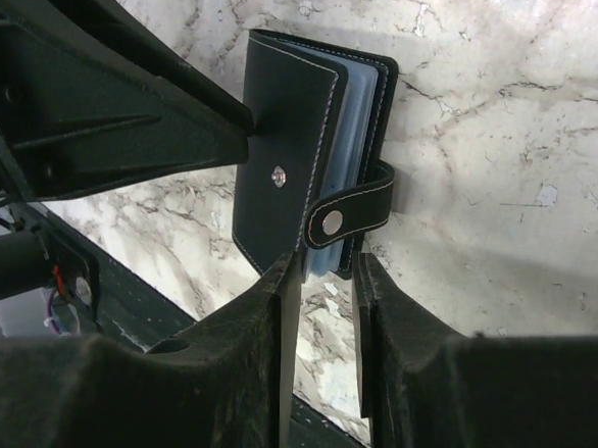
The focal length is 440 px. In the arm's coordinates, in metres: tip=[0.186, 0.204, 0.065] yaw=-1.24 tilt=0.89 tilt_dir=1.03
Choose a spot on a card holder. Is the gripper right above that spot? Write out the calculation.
Card holder: pixel (313, 192)
Where the gripper would land: (409, 225)
Error right in the picture ~ -0.020 m
Error up in the picture ~ 0.019 m
Picture right, in the arm's axes = (cos(yaw), sin(yaw)) = (cos(-1.24), sin(-1.24)) = (0.325, -0.946)
Picture up, in the arm's axes = (-sin(yaw), cos(yaw)) = (0.946, 0.325)
Move = error right * picture right + error up * picture up = -0.020 * (0.325, -0.946) + 0.019 * (0.946, 0.325) = (0.011, 0.025) m
Goal = tip + move = (0.186, 0.204) + (0.011, 0.025) = (0.197, 0.229) m
Distance to move = sqrt(0.011**2 + 0.025**2) = 0.027 m
Lined up (within 0.02 m)? 0.027 >= 0.02, so no
